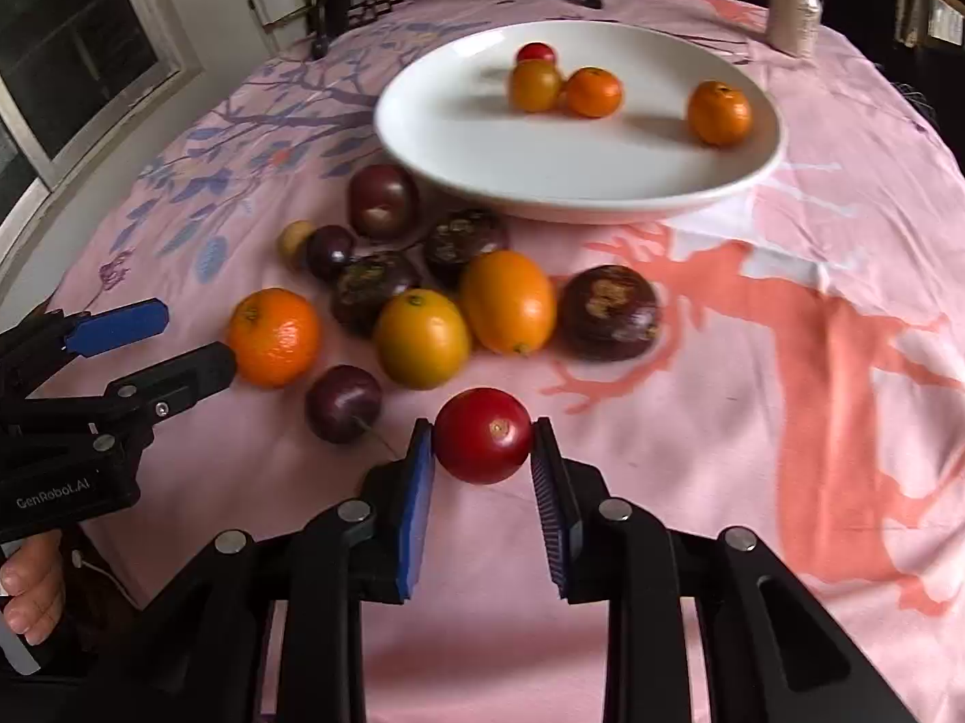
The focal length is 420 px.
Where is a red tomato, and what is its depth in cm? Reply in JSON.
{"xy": [482, 438], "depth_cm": 10.8}
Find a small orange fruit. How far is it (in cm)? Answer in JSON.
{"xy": [273, 333], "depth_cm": 15.3}
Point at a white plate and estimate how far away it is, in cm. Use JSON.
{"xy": [637, 164], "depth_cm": 21.0}
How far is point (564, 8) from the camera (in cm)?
40.5
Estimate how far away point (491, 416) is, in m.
0.110
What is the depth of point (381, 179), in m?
0.191
